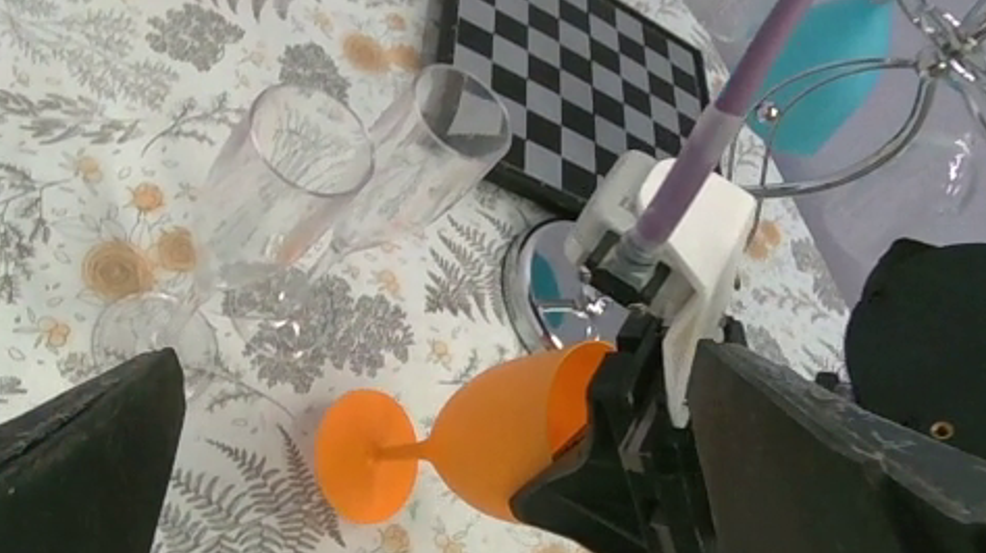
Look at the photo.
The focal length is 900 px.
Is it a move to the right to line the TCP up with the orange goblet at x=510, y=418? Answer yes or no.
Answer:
yes
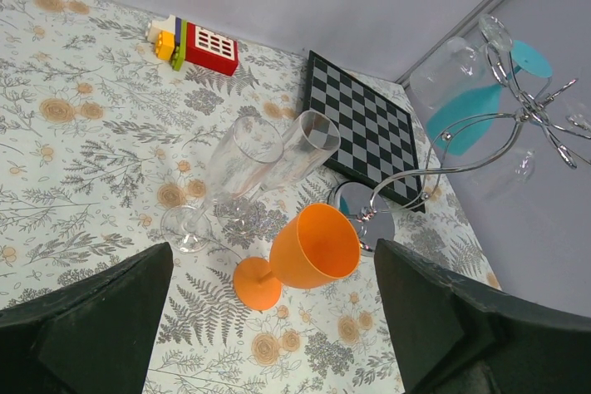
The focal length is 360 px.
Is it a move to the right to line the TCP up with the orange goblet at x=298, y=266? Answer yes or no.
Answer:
yes
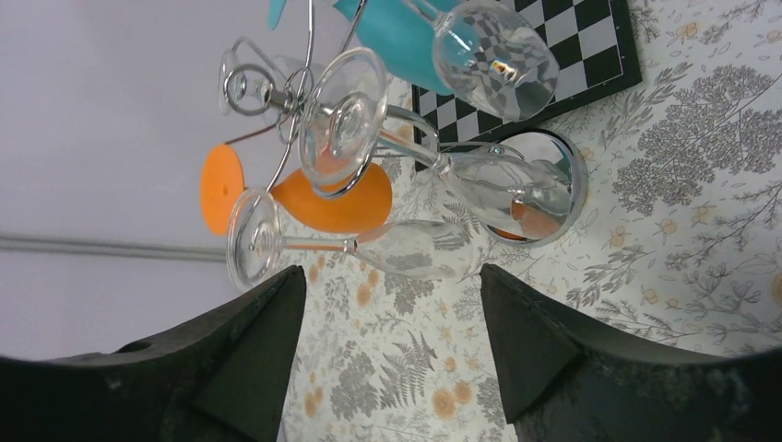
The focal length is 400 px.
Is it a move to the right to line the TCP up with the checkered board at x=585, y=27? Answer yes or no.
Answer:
yes
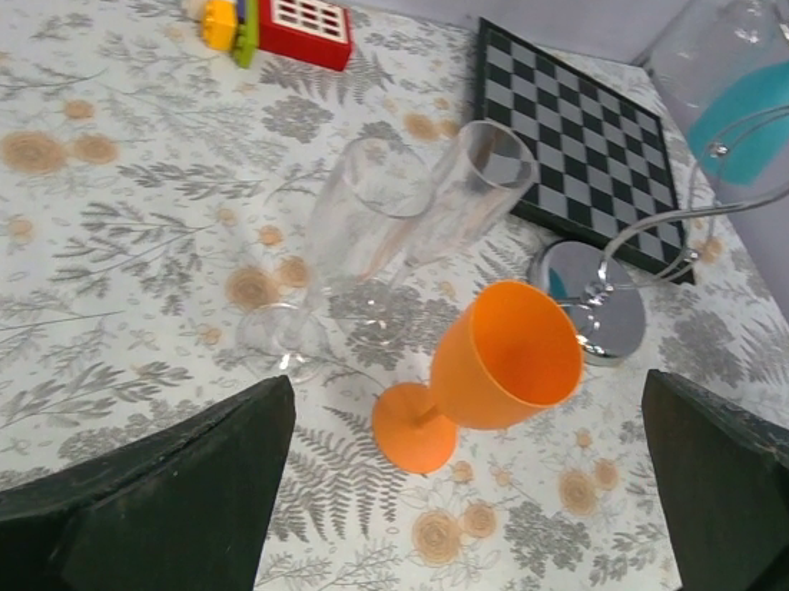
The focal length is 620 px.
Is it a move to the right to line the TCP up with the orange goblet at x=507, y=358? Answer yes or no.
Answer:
yes
